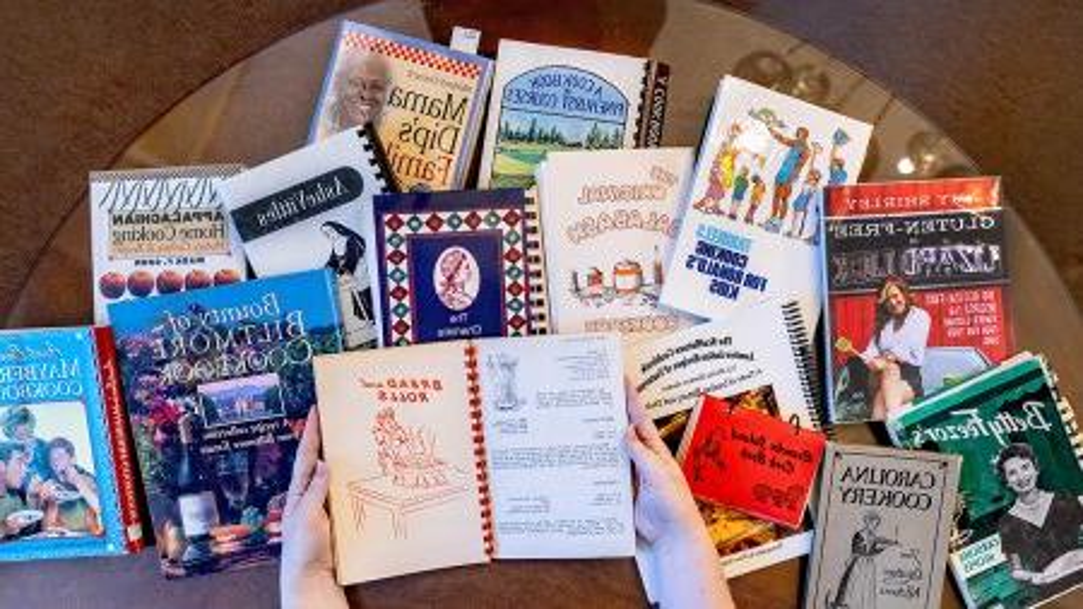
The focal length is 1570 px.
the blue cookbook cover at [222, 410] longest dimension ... 0.28m
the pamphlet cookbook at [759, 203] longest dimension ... 0.23m
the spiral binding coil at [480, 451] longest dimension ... 0.21m
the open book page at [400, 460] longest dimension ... 0.21m
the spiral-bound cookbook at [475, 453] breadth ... 0.28m
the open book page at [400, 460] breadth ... 0.14m
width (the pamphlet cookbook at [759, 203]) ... 0.13m
